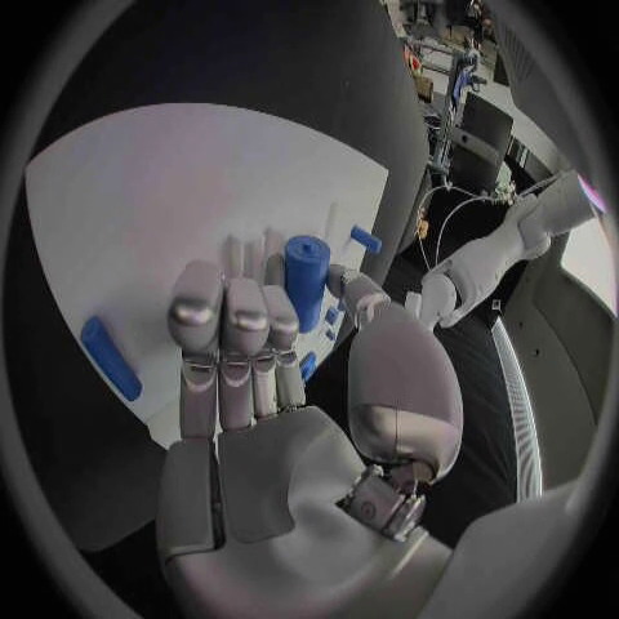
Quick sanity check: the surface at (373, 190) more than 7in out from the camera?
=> Yes
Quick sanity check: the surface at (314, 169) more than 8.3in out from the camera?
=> No
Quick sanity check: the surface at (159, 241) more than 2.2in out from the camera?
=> Yes
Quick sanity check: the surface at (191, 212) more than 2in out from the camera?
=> Yes
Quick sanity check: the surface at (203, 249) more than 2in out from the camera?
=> Yes
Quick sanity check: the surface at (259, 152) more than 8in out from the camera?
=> No
